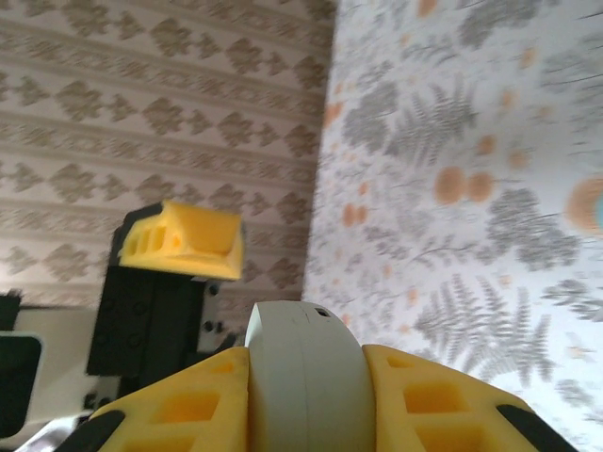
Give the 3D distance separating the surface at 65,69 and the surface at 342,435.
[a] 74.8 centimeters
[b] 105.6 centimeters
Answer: [a]
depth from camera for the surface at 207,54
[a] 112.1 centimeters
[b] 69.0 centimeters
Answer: [b]
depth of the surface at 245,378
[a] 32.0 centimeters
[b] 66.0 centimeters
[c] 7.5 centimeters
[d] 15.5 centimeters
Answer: [c]
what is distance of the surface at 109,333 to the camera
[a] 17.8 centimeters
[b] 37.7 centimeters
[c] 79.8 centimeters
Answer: [a]
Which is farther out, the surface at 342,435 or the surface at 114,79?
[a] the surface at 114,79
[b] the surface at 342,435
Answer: [a]
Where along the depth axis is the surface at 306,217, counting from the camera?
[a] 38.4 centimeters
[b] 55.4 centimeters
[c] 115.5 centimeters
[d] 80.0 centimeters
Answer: [d]
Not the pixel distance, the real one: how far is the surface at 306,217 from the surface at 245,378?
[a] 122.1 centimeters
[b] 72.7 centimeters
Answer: [b]
